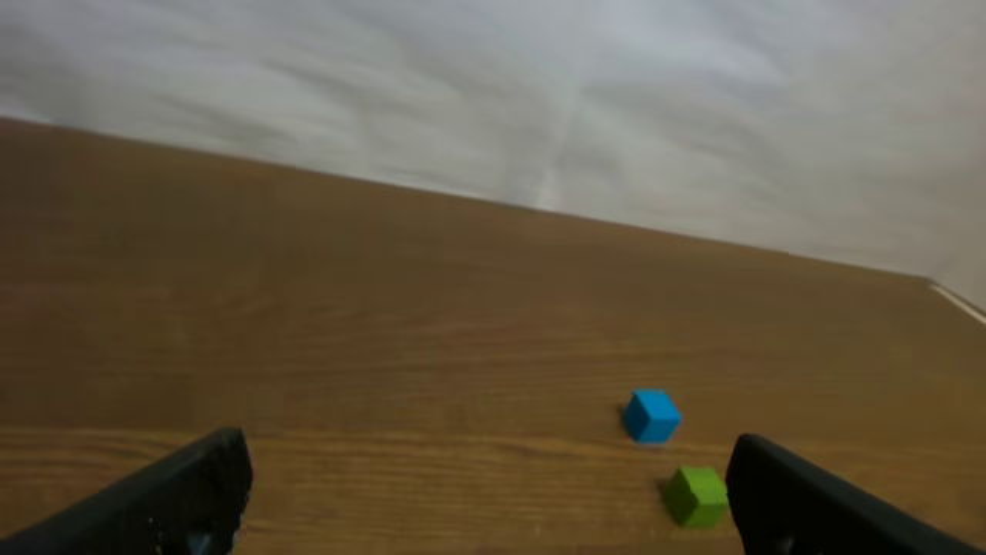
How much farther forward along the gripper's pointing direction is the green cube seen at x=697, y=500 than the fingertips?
about 141 mm
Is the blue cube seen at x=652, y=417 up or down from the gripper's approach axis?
down
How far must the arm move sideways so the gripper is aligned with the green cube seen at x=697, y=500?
124 mm to the right
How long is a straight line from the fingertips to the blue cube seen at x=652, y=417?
about 285 mm
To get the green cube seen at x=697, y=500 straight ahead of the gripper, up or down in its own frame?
down
